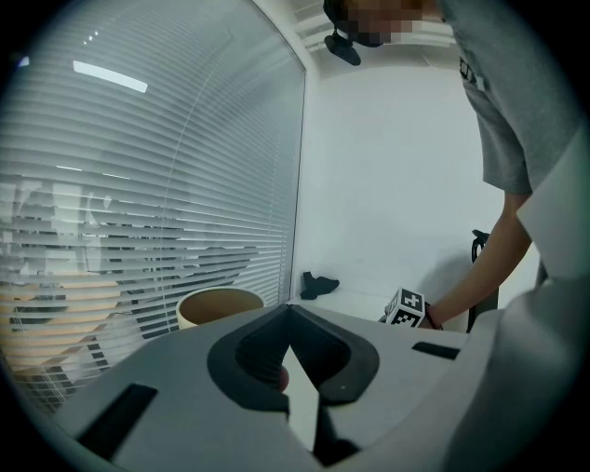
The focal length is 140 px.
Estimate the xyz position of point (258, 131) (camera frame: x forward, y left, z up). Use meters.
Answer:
(0.460, 0.142, 0.404)

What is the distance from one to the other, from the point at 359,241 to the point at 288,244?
0.429 metres

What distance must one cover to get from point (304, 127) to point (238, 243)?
33.07 inches

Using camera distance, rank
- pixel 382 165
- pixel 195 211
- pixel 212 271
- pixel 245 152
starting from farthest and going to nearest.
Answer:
1. pixel 382 165
2. pixel 245 152
3. pixel 212 271
4. pixel 195 211

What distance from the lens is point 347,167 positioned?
0.795 m

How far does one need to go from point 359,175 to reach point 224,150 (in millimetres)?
745

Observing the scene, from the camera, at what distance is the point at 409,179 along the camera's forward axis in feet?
2.192

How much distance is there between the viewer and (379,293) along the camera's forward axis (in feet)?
2.441

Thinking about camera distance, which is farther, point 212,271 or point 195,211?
point 212,271

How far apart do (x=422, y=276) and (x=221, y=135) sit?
1.152 m

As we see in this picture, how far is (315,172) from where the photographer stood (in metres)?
0.837

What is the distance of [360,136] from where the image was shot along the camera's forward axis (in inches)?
29.72

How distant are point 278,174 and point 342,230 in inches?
19.57

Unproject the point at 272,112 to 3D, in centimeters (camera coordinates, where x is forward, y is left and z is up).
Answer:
(50.8, 10.2, 56.0)

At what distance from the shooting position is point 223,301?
320 mm

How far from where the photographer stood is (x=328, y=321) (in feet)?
0.251

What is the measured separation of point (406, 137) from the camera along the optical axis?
0.651m

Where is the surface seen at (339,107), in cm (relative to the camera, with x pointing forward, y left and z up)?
(78.6, -32.4, 93.9)

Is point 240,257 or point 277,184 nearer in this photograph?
point 240,257

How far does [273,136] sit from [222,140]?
10.65 inches

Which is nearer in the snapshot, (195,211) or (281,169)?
(195,211)

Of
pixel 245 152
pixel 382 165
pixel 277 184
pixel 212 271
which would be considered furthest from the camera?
pixel 382 165

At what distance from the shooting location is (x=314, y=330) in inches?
2.91
